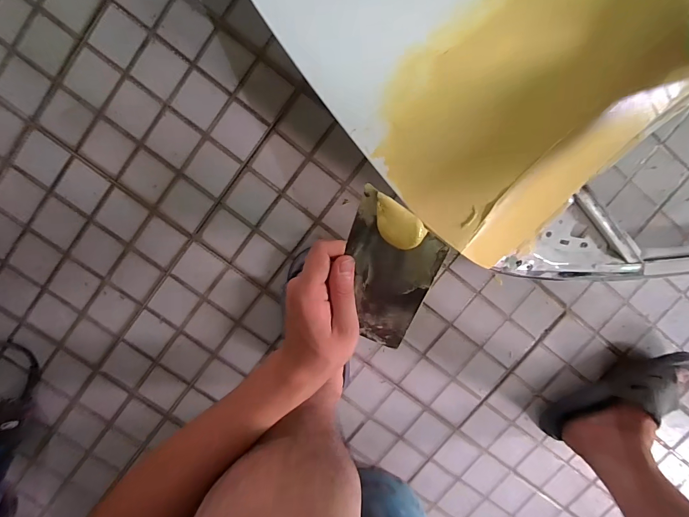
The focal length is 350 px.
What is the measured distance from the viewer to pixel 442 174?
0.469 meters

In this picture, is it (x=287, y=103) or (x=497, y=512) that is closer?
(x=287, y=103)

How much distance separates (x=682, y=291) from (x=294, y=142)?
29.95 inches

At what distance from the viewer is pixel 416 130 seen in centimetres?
43.4

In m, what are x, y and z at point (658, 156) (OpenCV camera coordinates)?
(0.533, -0.176, 0.645)

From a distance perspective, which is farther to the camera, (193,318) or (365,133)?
(193,318)

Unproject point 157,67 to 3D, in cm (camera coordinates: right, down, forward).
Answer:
(-29.9, -30.3, 54.1)

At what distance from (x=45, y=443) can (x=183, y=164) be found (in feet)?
1.910

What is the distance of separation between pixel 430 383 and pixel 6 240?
2.584 ft

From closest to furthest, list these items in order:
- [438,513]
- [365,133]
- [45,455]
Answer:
[365,133], [45,455], [438,513]

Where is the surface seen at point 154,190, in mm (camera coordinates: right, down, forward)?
(-325, -116, 576)

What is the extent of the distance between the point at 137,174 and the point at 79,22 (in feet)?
0.787

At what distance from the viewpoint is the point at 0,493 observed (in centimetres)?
59.3

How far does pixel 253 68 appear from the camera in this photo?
558mm

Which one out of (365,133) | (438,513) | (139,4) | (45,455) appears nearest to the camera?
(365,133)

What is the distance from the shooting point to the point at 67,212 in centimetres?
56.7

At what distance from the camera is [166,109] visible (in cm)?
55.6

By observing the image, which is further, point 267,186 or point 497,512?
point 497,512

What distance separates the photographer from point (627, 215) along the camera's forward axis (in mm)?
658

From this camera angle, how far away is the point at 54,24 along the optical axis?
52.1cm

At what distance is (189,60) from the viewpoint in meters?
0.546

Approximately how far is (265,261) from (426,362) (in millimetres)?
352

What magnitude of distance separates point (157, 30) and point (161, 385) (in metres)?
0.600
